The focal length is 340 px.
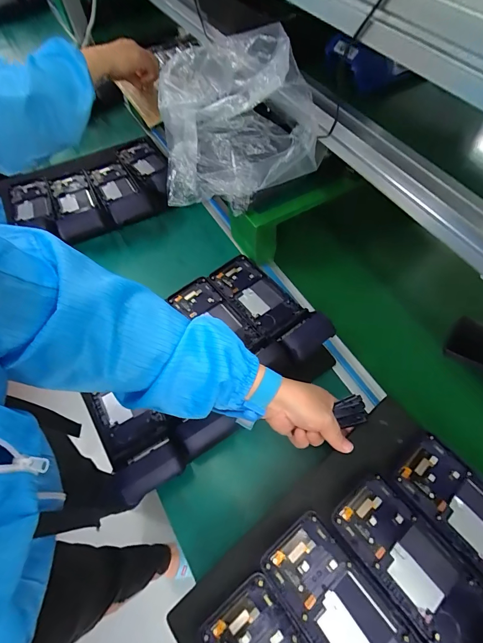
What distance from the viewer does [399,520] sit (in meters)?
0.363

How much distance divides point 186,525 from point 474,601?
311mm

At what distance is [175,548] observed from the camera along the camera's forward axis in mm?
996

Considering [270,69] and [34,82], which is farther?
[34,82]

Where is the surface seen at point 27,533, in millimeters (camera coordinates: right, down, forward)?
(-157, 155, 250)

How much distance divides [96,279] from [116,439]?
24.7cm

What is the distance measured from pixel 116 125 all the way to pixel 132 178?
11.91 inches

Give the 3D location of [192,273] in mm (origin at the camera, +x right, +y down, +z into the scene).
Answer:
(-95, -93, 658)

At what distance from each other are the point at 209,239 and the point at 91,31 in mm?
845

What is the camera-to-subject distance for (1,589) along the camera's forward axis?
0.227 meters

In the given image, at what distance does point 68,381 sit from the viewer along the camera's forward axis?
34.4cm

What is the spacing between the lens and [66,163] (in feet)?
2.547

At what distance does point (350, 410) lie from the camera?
40.4cm

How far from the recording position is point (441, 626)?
0.318 metres

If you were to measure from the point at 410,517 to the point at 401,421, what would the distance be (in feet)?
0.334

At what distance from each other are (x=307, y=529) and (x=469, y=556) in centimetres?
16.5

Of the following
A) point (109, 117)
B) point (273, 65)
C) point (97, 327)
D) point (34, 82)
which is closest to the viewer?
point (97, 327)

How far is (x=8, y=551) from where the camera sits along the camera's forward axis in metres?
0.233

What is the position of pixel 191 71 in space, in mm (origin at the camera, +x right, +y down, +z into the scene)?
(-67, -336, 457)

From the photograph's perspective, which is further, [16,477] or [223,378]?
[223,378]

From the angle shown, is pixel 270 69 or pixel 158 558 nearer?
pixel 270 69

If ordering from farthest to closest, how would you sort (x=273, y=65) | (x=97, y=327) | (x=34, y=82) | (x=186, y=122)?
(x=34, y=82) > (x=186, y=122) > (x=273, y=65) > (x=97, y=327)

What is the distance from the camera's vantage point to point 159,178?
27.80 inches
